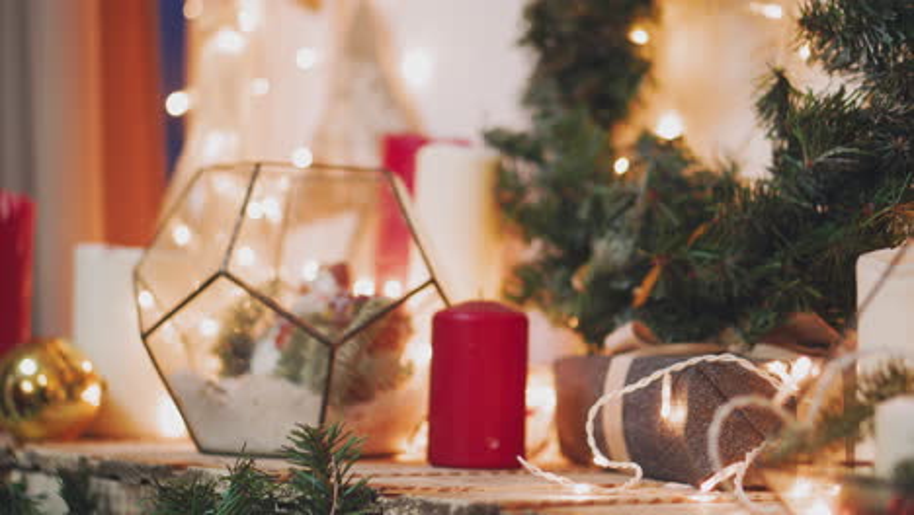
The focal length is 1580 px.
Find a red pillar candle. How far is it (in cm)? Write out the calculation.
Pixel: (477, 387)
Endpoints: (473, 467), (481, 303)
Span in pixels = sqrt((481 - 473)**2 + (467 - 303)**2) = 164 px
Actual span ~ 10.1 cm
Depth = focal length * actual span / span in pixels = 1580 * 10.1 / 164 = 97.3 cm
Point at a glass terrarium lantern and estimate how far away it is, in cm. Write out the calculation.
Pixel: (291, 305)
Endpoints: (155, 242), (424, 371)
Span in pixels = sqrt((424 - 155)**2 + (371 - 242)**2) = 298 px
Actual span ~ 19.1 cm
Depth = focal length * actual span / span in pixels = 1580 * 19.1 / 298 = 101.3 cm
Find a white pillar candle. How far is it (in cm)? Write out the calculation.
Pixel: (120, 346)
Endpoints: (90, 244), (143, 435)
Span in pixels = sqrt((143 - 90)**2 + (435 - 244)**2) = 198 px
Actual span ~ 14.4 cm
Depth = focal length * actual span / span in pixels = 1580 * 14.4 / 198 = 114.9 cm
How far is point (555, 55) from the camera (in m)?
1.21
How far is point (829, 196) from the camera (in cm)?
93.9
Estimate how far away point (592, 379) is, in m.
0.96
